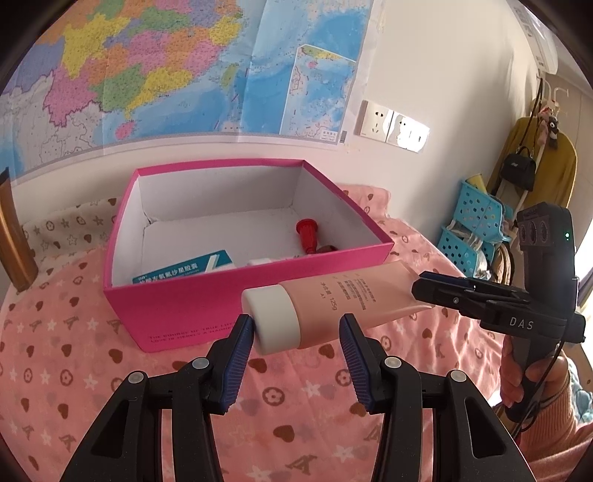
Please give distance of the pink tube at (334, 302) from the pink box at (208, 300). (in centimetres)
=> 10.5 cm
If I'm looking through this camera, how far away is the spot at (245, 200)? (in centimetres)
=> 39.7 cm
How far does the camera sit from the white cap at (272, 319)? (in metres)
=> 0.116 m
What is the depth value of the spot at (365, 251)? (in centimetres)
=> 23.2 cm
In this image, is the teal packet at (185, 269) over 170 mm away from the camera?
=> yes
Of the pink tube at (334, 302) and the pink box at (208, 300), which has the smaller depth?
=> the pink tube
